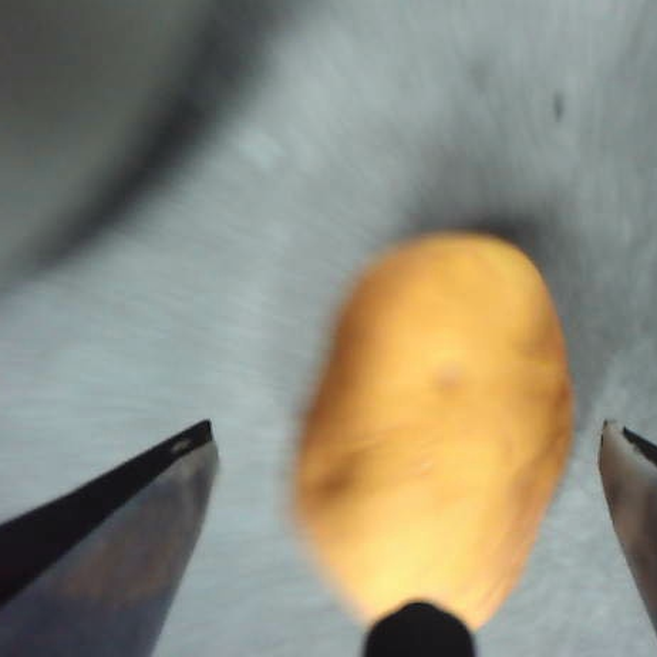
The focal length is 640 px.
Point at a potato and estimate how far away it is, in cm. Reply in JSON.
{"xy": [434, 442], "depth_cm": 13.8}
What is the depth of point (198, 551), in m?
0.195
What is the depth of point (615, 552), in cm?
18.1
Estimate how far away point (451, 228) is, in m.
0.189
